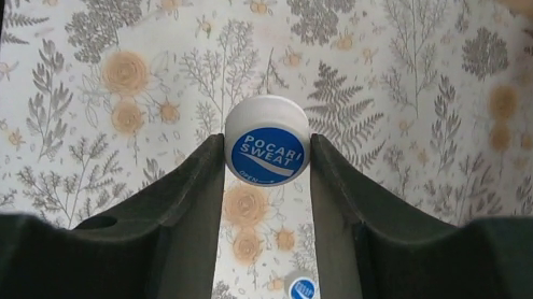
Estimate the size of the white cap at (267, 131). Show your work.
Real span: about 3.1 cm
Endpoints: (267, 95), (267, 185)
Apparent span = 185 - 95 = 90 px
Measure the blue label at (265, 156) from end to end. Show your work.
Real span: about 2.4 cm
Endpoints: (232, 156), (304, 156)
Apparent span = 304 - 232 = 72 px
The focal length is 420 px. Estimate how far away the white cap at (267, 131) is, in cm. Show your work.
Distance = focal length * real span / apparent span = 420 * 3.1 / 90 = 14.5 cm
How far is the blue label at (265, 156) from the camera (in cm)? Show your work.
Distance = focal length * real span / apparent span = 420 * 2.4 / 72 = 14.0 cm
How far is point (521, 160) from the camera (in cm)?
48.7
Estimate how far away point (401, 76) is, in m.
0.454
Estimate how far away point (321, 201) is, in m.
0.116
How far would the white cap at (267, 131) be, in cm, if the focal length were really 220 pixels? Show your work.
Distance = focal length * real span / apparent span = 220 * 3.1 / 90 = 7.6 cm
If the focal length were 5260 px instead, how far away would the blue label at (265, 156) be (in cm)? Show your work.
Distance = focal length * real span / apparent span = 5260 * 2.4 / 72 = 175.3 cm
